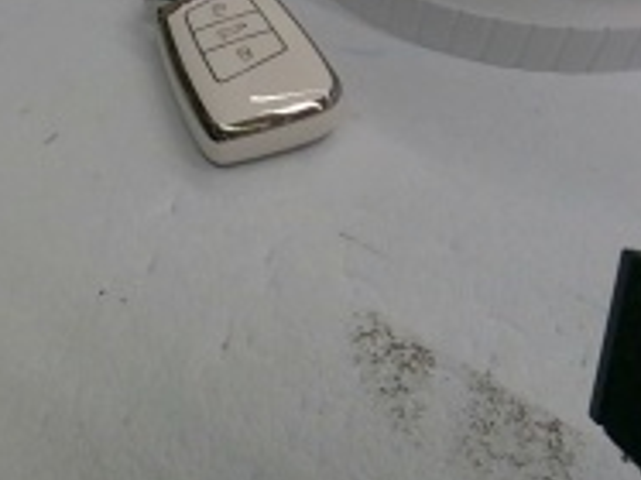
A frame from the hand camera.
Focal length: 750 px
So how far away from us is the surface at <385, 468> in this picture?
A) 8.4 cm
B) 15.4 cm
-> B) 15.4 cm
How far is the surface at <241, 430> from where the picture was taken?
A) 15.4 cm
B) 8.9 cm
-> A) 15.4 cm
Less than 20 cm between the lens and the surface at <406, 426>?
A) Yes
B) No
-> A) Yes
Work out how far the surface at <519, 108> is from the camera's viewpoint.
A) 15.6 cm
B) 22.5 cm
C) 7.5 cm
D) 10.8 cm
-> B) 22.5 cm
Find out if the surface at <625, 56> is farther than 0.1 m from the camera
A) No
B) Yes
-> B) Yes
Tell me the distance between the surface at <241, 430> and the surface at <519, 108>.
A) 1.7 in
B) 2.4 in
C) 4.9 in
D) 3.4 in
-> C) 4.9 in
